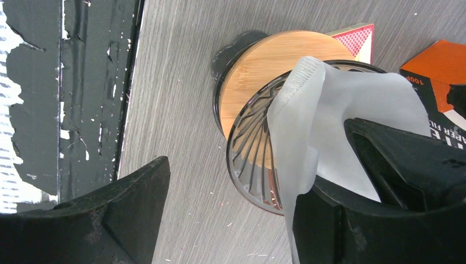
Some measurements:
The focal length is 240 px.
hand lateral shift for the orange box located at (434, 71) - right by 23.1 cm
the orange box ahead of fingertips along the tool axis - 14.0 cm
